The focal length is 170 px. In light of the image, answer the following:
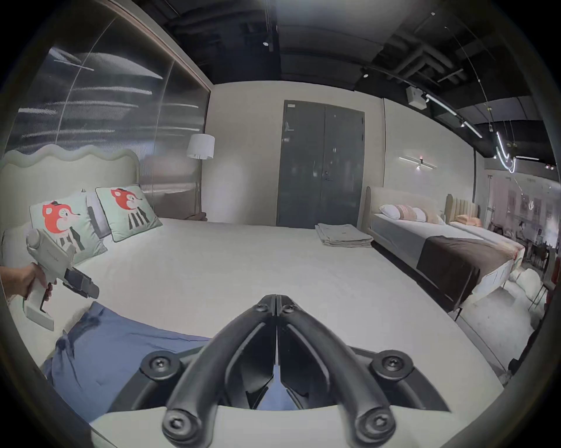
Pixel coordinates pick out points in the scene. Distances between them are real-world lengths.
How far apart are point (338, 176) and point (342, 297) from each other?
8.264 feet

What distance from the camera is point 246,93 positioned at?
2.294 metres

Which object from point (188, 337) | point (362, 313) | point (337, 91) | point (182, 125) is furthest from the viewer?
point (337, 91)

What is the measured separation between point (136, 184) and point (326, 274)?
5.089ft

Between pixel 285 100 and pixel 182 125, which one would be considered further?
pixel 285 100

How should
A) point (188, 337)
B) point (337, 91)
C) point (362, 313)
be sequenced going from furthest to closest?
point (337, 91)
point (362, 313)
point (188, 337)

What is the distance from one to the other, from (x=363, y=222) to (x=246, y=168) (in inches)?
87.18

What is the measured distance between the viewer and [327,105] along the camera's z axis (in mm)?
2310

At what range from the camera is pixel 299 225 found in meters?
2.819

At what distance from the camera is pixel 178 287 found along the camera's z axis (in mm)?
418

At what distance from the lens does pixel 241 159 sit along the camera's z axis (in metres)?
2.573

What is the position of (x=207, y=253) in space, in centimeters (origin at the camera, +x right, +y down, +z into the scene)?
(-31.8, 12.6, 67.6)

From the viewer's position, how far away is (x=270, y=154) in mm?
2552

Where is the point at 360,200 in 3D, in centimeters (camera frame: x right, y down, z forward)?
(141.6, -42.9, 268.1)

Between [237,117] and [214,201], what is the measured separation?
1.549 meters

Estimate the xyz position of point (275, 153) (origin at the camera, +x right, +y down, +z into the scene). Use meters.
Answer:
(-0.084, -1.169, 2.543)

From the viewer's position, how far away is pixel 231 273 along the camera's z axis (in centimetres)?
54.3

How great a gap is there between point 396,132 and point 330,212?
2083 mm

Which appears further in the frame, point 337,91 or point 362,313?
point 337,91

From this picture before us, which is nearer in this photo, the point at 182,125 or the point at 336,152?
the point at 182,125

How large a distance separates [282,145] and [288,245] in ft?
7.140

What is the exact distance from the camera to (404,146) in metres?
2.364

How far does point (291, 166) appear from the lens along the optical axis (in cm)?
259.3
